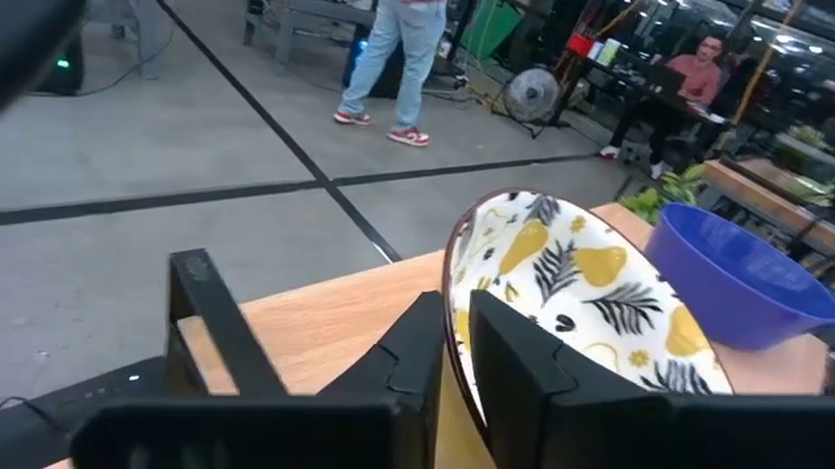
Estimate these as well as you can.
the patterned bowl at (535,252) lateral offset from jaws = Right 1.4 inches.
L/R of the top bowl at (758,300) w.r.t. gripper = Right.
the top bowl at (758,300) depth along approach from the gripper tips = 4.9 inches.
the patterned bowl at (535,252) offset from the fingertips along pointing direction = 2.5 inches.
